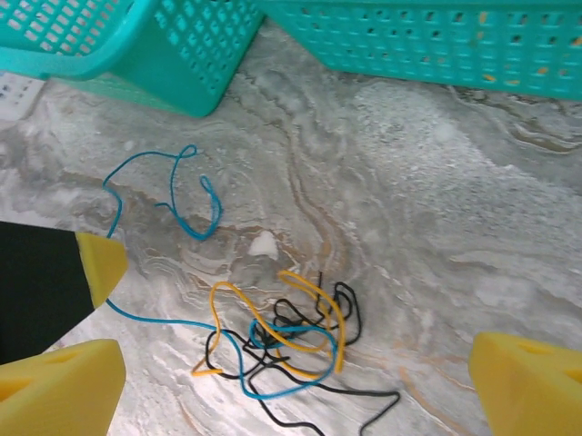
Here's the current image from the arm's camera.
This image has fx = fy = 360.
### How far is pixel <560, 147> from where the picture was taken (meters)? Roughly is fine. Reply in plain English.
The camera sees pixel <560, 147> at a depth of 0.18 m.

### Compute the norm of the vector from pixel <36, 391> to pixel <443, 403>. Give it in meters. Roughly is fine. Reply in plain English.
The distance of pixel <36, 391> from pixel <443, 403> is about 0.16 m.

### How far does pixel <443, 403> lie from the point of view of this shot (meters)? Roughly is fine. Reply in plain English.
Pixel <443, 403> appears at a camera distance of 0.16 m.

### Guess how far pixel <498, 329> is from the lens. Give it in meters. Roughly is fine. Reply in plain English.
From the lens, pixel <498, 329> is about 0.16 m away.

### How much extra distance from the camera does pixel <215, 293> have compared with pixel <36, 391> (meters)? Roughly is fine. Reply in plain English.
Pixel <215, 293> sits deeper in the scene than pixel <36, 391>, by 0.17 m.

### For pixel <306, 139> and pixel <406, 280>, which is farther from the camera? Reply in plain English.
Of pixel <306, 139> and pixel <406, 280>, the one sitting further away is pixel <306, 139>.

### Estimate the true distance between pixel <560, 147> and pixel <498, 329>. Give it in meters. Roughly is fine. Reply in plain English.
The vector from pixel <560, 147> to pixel <498, 329> has a length of 0.10 m.

